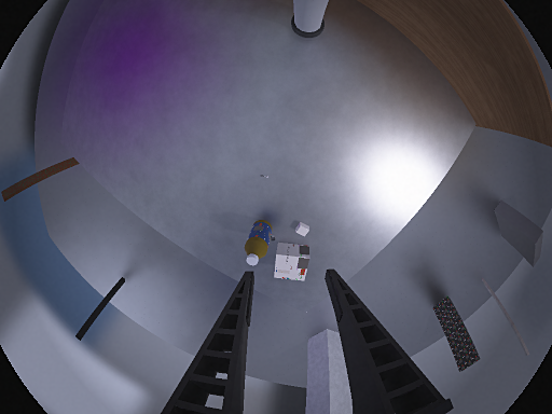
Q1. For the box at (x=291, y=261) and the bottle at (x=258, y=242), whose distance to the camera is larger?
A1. the box

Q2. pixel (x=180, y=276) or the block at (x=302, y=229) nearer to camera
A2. the block at (x=302, y=229)

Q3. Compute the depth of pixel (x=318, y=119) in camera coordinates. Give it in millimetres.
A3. Looks like 471 mm.

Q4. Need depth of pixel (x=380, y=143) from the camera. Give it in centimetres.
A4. It's 47.5 cm away.

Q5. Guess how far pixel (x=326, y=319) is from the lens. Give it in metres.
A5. 1.899 m from the camera.

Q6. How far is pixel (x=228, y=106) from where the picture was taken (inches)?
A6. Roughly 18.8 in from the viewpoint.

